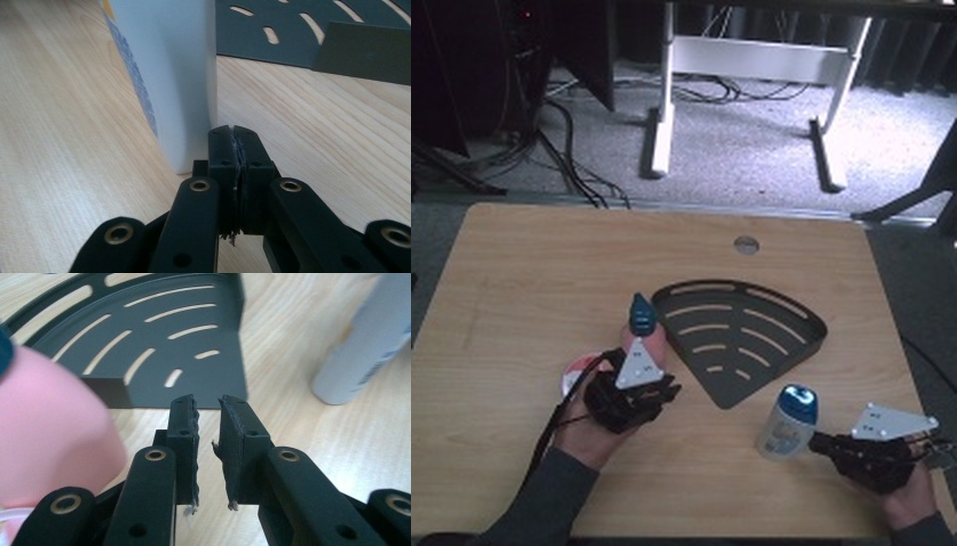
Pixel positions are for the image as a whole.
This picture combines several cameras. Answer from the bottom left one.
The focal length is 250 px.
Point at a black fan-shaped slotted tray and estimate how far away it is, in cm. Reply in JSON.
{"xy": [171, 341], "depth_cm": 26.1}
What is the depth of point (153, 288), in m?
0.315
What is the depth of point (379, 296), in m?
0.151
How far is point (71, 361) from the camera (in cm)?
24.6
